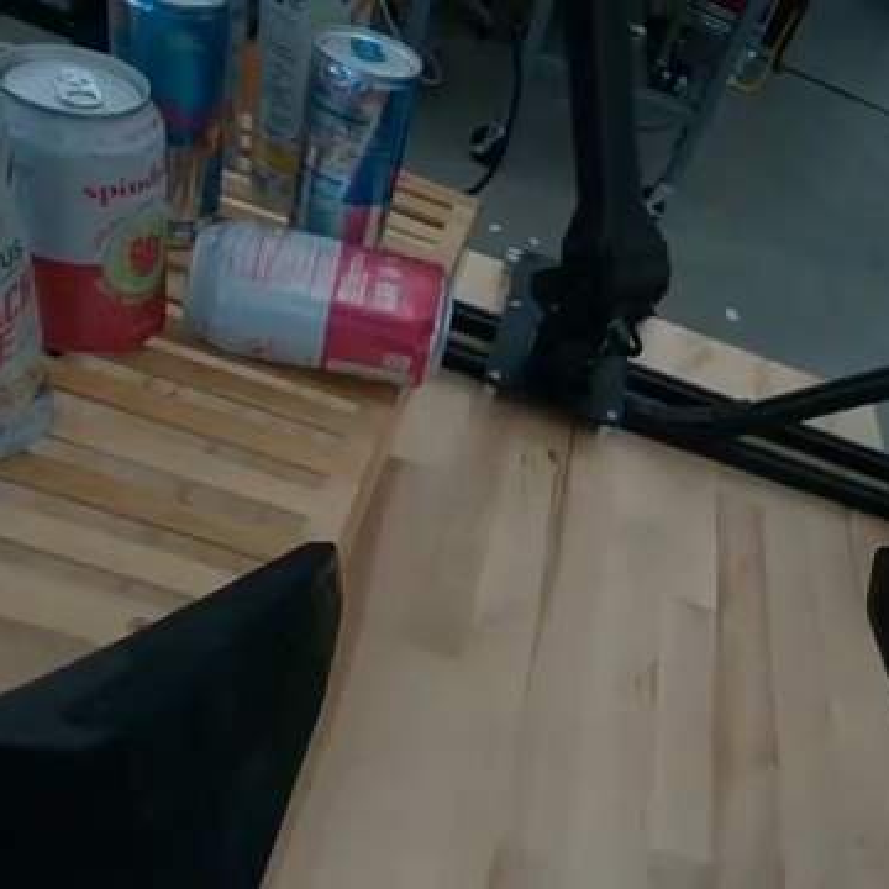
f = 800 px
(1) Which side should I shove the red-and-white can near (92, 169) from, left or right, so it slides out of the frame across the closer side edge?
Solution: Right
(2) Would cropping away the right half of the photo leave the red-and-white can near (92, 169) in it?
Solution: Yes
